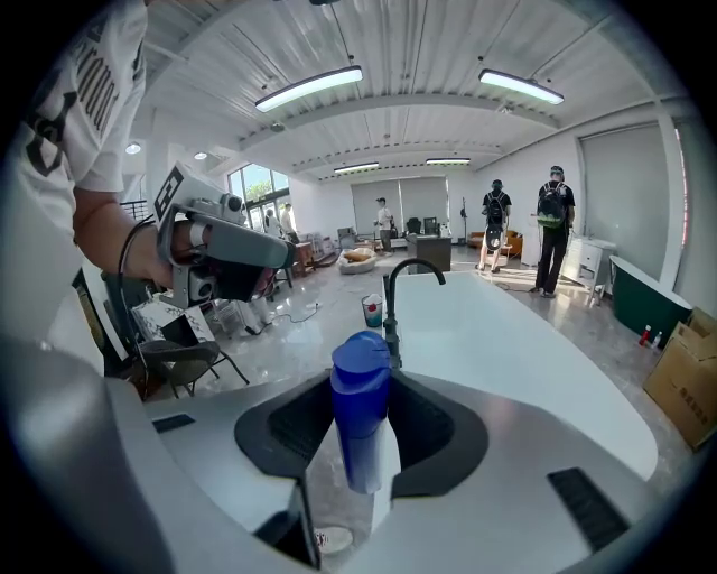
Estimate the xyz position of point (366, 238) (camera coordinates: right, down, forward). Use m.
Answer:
(0.169, -1.703, 5.668)

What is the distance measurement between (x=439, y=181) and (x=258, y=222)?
291.04 inches

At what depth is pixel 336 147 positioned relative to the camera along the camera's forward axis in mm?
3185

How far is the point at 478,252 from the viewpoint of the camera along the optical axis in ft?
14.054

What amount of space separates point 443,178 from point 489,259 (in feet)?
10.850

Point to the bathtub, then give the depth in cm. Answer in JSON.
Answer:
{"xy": [504, 335], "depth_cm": 76.4}

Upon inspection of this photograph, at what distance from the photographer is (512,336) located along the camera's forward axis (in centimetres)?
70.3

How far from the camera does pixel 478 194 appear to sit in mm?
4471

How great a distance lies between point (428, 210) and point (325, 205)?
3.463m

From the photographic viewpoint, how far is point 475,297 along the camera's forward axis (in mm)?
1092

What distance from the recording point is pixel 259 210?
249.87 inches

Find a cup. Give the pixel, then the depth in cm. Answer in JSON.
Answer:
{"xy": [372, 311], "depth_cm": 168.9}

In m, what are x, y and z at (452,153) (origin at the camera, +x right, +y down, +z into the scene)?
(2.375, -3.559, 3.450)

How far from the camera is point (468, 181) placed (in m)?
4.413

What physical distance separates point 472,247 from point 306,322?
219.18 inches

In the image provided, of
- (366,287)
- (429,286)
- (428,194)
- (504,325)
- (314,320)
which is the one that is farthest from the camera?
(428,194)

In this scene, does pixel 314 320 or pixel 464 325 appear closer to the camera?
pixel 464 325

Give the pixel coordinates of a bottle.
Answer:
[361,417]

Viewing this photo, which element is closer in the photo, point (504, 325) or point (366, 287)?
point (504, 325)

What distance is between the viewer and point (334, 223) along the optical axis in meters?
5.586
